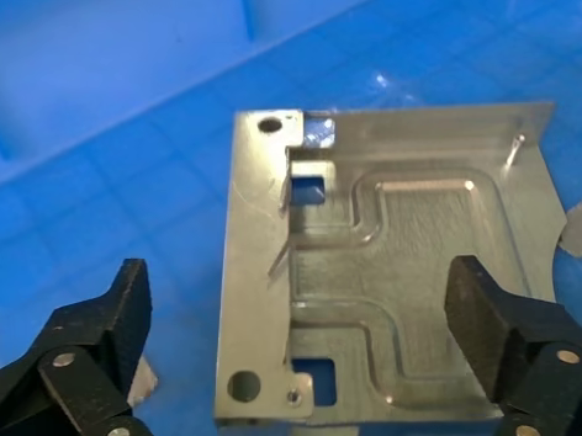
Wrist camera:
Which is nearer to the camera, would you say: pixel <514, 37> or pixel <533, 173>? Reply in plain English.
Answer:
Weighing pixel <514, 37> against pixel <533, 173> for camera distance, the nearer is pixel <533, 173>.
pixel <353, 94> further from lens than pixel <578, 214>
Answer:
Yes.
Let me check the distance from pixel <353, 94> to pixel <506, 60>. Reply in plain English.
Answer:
The distance from pixel <353, 94> to pixel <506, 60> is 0.094 m.
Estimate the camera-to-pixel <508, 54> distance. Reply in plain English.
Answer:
In this image, the depth of pixel <508, 54> is roughly 0.333 m.
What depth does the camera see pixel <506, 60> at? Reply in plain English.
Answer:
The depth of pixel <506, 60> is 0.329 m.
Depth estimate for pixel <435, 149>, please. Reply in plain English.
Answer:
The depth of pixel <435, 149> is 0.258 m.
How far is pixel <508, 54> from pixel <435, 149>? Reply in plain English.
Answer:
Taking depth into account, pixel <508, 54> and pixel <435, 149> are 0.117 m apart.
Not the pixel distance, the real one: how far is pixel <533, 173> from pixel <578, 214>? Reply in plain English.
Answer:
The distance separating pixel <533, 173> and pixel <578, 214> is roughly 0.028 m.
